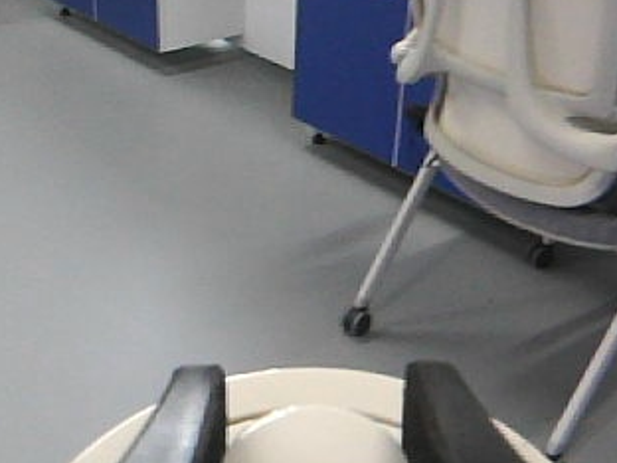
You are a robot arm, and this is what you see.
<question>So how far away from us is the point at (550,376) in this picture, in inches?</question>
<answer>Depth: 72.3 inches.</answer>
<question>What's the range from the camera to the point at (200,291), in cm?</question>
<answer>I'd say 204.1 centimeters.</answer>
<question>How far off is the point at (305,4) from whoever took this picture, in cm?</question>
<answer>It's about 246.4 centimeters away.</answer>
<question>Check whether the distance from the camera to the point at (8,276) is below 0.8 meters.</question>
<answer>Nope.</answer>
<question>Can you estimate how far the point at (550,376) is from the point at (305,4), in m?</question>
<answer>~1.149 meters</answer>
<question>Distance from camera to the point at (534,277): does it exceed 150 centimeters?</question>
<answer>Yep.</answer>
